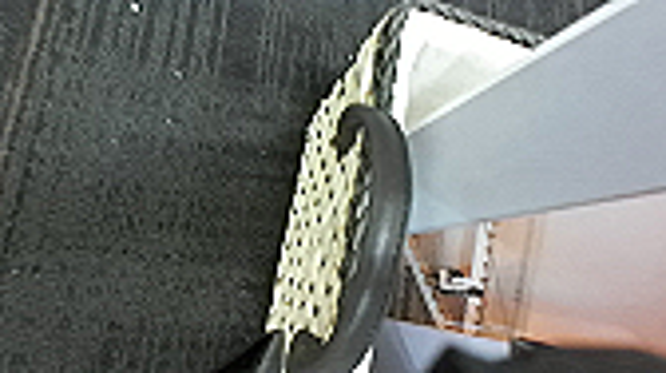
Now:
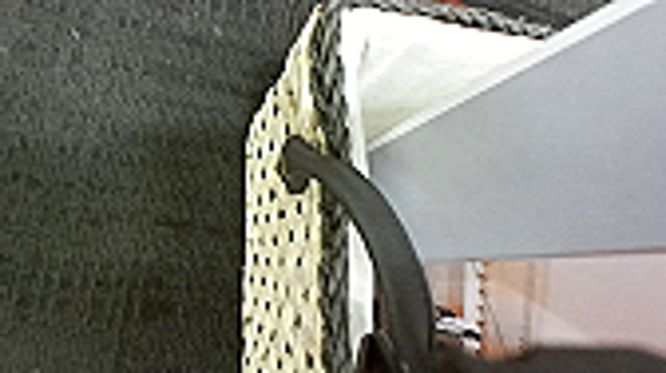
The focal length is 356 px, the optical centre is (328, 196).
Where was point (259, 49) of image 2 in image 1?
hidden
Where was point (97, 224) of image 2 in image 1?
[191, 290]
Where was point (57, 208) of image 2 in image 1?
[158, 277]
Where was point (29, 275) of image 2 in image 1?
[138, 339]
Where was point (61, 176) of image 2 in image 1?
[161, 249]
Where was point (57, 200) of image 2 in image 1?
[158, 270]
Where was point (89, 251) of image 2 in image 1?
[185, 316]
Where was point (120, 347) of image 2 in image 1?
out of view
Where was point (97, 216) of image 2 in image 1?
[190, 283]
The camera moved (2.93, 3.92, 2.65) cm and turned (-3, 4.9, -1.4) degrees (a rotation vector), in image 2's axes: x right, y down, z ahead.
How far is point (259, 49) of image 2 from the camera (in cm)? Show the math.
Match in image 1: hidden, so can't triangulate
Depth ≈ 32.4 cm
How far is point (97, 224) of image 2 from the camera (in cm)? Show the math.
Match in image 1: (191, 290)
Lens distortion: small
Without the rotation = (191, 290) rotated by (3, -4.9, 1.4) degrees = (155, 270)
Shift in x = 155 − 97 = 58 px
Pixels from centre = 155 − 328 = -173 px
Depth = (focal length × move right − pixels from centre × move ahead) / shift = (356 × 2.93 − (-173) × 2.65) / 58 = (1043.08 − (-458.45)) / 58 = 1501.53 / 58 = 25.9 cm
